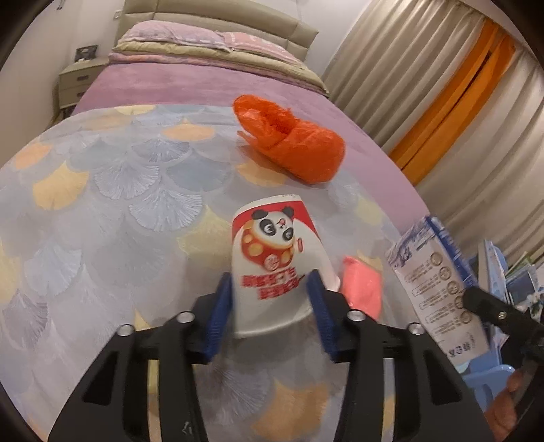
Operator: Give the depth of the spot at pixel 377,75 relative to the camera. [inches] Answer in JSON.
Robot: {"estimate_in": 60.3}
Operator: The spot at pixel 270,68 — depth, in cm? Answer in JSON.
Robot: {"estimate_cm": 122.4}
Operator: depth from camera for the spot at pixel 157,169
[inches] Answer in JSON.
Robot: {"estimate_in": 6.2}
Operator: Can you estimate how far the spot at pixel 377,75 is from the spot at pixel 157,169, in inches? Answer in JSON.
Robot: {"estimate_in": 92.2}
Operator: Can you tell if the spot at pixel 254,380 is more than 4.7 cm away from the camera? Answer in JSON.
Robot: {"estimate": true}
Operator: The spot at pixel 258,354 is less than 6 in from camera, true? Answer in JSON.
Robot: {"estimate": true}
